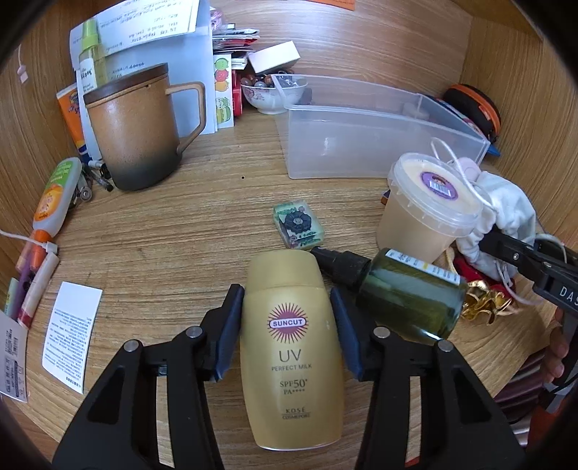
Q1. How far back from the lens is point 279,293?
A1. 9.8 cm

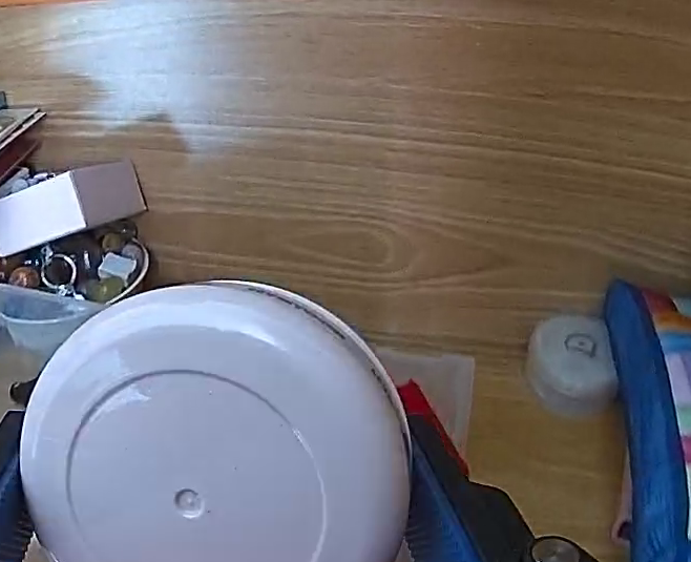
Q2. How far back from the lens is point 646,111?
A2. 32.7 cm

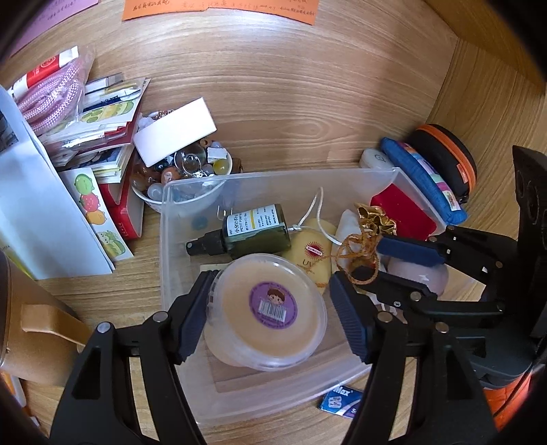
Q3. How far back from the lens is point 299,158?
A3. 31.5 cm

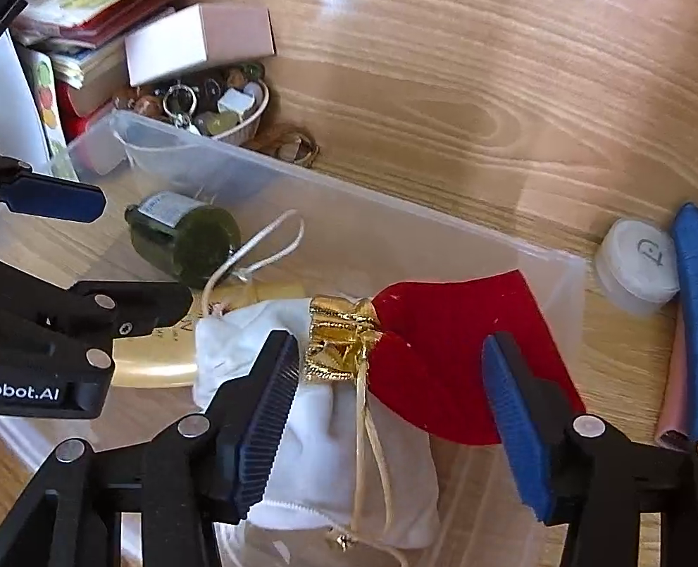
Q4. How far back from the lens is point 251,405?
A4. 8.9 cm

